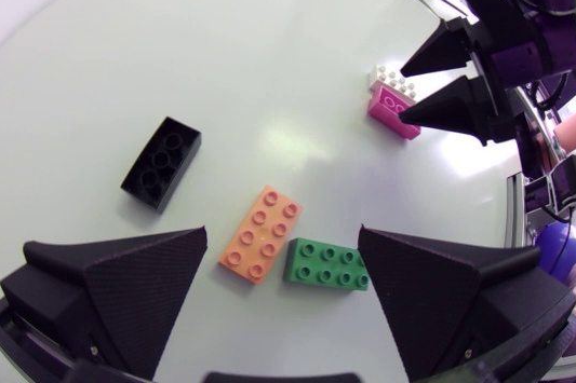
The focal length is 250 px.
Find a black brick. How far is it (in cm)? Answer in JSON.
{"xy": [163, 161], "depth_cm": 16.1}
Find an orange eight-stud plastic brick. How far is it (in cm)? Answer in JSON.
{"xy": [260, 232], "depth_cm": 15.9}
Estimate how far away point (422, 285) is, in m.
0.06
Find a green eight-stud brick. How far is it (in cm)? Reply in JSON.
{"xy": [326, 262], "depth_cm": 16.2}
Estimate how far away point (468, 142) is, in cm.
31.0
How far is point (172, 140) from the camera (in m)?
0.16
